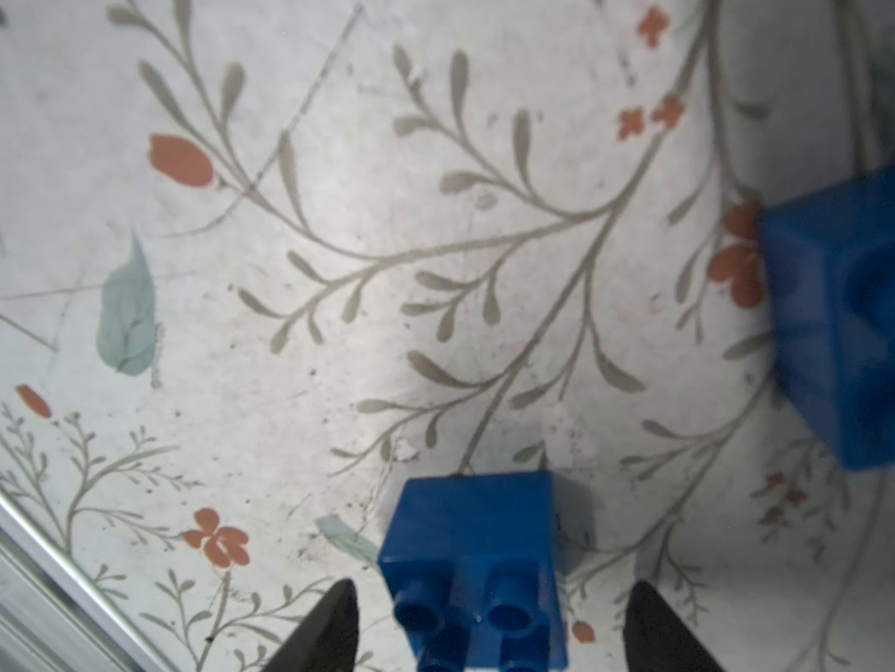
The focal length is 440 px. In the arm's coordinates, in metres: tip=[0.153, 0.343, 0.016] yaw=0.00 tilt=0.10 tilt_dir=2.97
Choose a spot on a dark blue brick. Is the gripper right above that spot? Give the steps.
Dark blue brick: pixel (472, 553)
Spot straight below the gripper: (498, 604)
Offset right in the picture ≈ -0.004 m
Offset up in the picture ≈ 0.025 m
Picture right, in the arm's axes = (cos(yaw), sin(yaw)) = (cos(0.00), sin(0.00)) = (1.000, 0.000)
Picture up, in the arm's axes = (-sin(yaw), cos(yaw)) = (0.000, 1.000)
Move = offset right · picture right + offset up · picture up = -0.004 · (1.000, 0.000) + 0.025 · (0.000, 1.000) = (-0.004, 0.025) m
Target = tip + move = (0.153, 0.343) + (-0.004, 0.025) = (0.149, 0.368) m
Length of the move = √((-0.004)² + 0.025²) = 0.025 m
Lined up (within 0.02 m)? 0.025 ≥ 0.02, so no
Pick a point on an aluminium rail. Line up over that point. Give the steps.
Aluminium rail: pixel (16, 513)
Spot straight below the gripper: (498, 604)
Offset right in the picture ≈ -0.129 m
Offset up in the picture ≈ -0.002 m
Picture right, in the arm's axes = (cos(yaw), sin(yaw)) = (cos(0.00), sin(0.00)) = (1.000, 0.000)
Picture up, in the arm's axes = (-sin(yaw), cos(yaw)) = (0.000, 1.000)
Move = offset right · picture right + offset up · picture up = -0.129 · (1.000, 0.000) + (-0.002) · (0.000, 1.000) = (-0.129, -0.002) m
Target = tip + move = (0.153, 0.343) + (-0.129, -0.002) = (0.024, 0.341) m
Length of the move = √((-0.129)² + (-0.002)²) = 0.129 m
Lined up before moving (within 0.02 m)? 0.129 ≥ 0.02, so no
